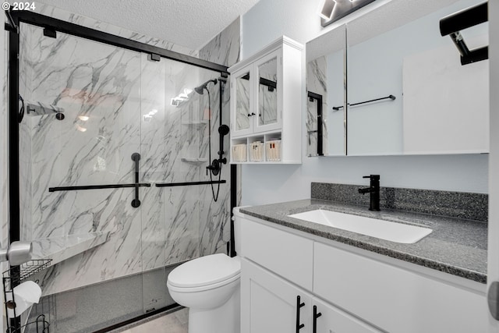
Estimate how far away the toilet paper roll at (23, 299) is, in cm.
129.3
